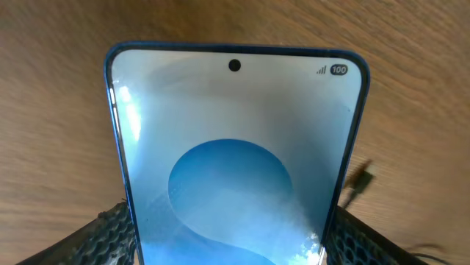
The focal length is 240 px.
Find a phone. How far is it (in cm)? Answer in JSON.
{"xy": [236, 116], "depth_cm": 7.1}
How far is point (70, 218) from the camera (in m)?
0.141
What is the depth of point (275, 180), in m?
0.080
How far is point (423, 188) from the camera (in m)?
0.227
